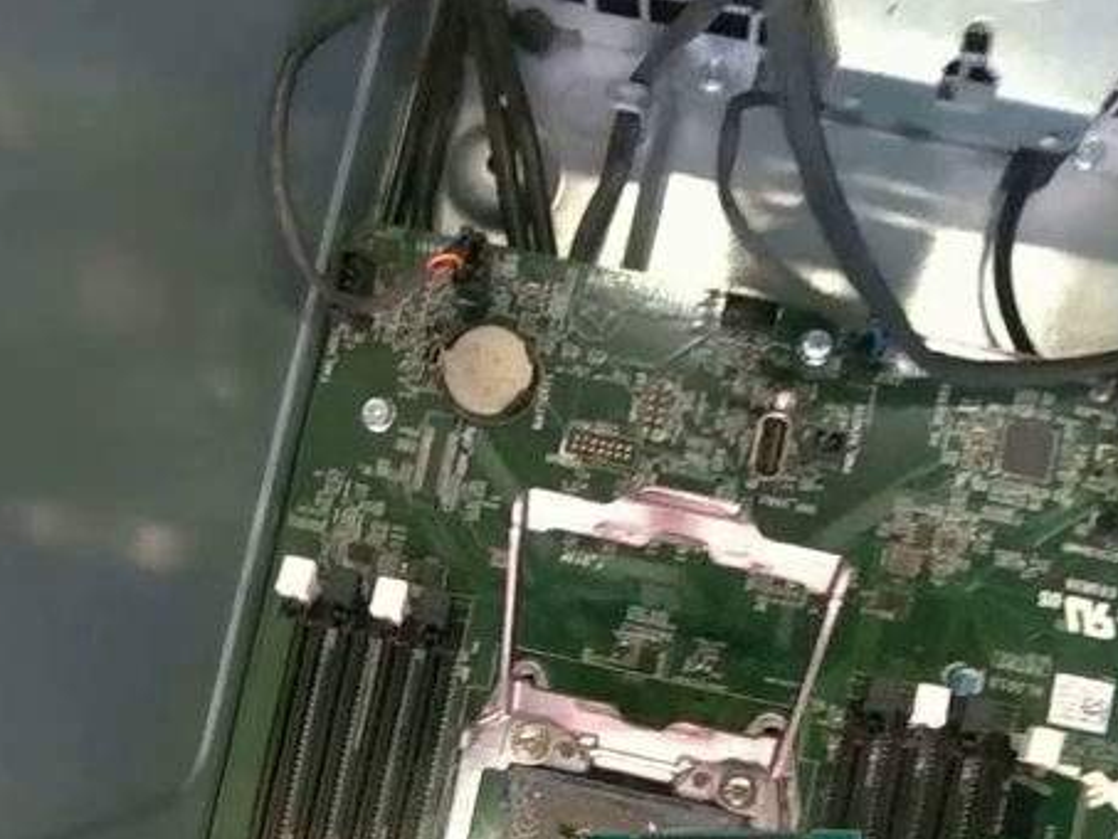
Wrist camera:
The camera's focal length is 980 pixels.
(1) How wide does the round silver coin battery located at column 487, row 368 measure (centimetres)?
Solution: I'd put it at 2.1 centimetres.
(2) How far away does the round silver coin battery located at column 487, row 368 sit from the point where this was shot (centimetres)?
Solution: Around 21.8 centimetres.
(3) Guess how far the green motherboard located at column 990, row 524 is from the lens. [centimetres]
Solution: Around 22.0 centimetres.
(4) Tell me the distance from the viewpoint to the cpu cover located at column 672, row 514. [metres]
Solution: It's 0.220 metres away.
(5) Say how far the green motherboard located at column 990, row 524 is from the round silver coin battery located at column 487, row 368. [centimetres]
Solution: Estimated: 11.8 centimetres.
